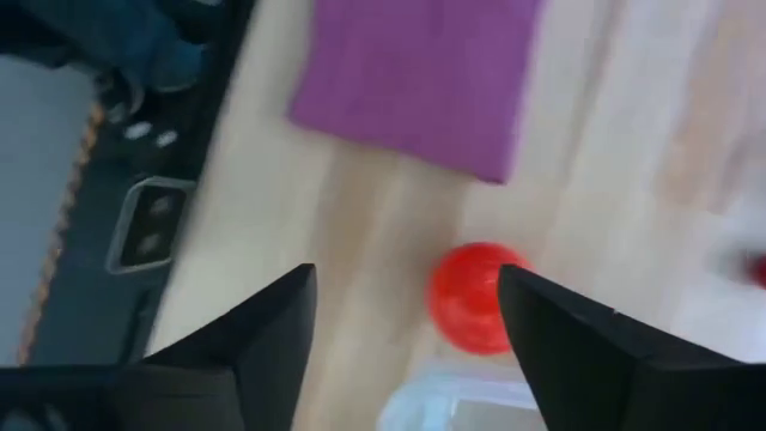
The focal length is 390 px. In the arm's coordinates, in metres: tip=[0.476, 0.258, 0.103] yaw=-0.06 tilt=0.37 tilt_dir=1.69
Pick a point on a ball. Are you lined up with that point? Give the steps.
Ball: pixel (475, 297)
Where the gripper would land: (413, 250)
Error right in the image ≈ 0.029 m
Error up in the image ≈ -0.019 m
Image right, in the arm's axes = (cos(yaw), sin(yaw)) = (cos(-0.06), sin(-0.06)) = (0.998, -0.060)
Image up, in the arm's axes = (-sin(yaw), cos(yaw)) = (0.060, 0.998)
Move = error right × image right + error up × image up = 0.029 × (0.998, -0.060) + (-0.019) × (0.060, 0.998) = (0.028, -0.021) m
Target = tip + move = (0.476, 0.258) + (0.028, -0.021) = (0.504, 0.237) m
Distance to move = √(0.028² + (-0.021)²) = 0.035 m
Lined up (within 0.02 m)? 0.035 ≥ 0.02, so no
